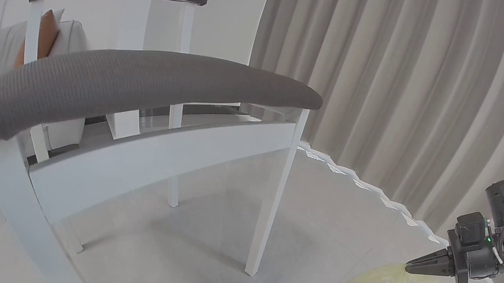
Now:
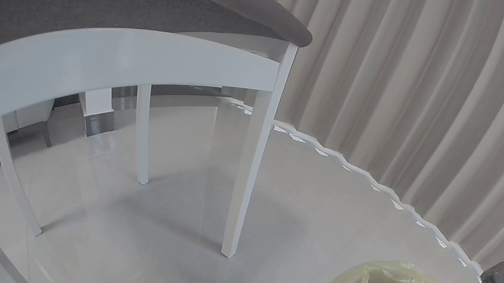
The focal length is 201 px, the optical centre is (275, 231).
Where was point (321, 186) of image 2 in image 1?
[335, 205]
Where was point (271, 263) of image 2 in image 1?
[288, 281]
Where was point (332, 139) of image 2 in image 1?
[345, 157]
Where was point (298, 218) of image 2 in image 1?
[313, 239]
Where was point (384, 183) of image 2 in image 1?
[396, 200]
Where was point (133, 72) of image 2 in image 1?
[191, 161]
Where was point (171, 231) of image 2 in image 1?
[201, 252]
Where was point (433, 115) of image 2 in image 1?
[443, 132]
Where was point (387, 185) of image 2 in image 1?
[399, 202]
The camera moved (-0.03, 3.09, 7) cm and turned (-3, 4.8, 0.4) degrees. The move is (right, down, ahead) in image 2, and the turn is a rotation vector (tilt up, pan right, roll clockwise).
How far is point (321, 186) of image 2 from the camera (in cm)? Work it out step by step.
Same point in image 1: (335, 205)
Lens distortion: small
Corrected for the turn = (335, 205) rotated by (3, -4.8, -0.4) degrees = (317, 195)
Disparity in y = 195 - 186 = 9 px, too small to triangulate
Estimated depth ~ 91.4 cm
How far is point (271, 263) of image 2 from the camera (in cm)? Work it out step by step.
Same point in image 1: (288, 281)
Lens distortion: small
Corrected for the turn = (288, 281) rotated by (3, -4.8, -0.4) degrees = (271, 270)
Disparity in y = 270 - 263 = 7 px, too small to triangulate
Estimated depth ~ 49.5 cm
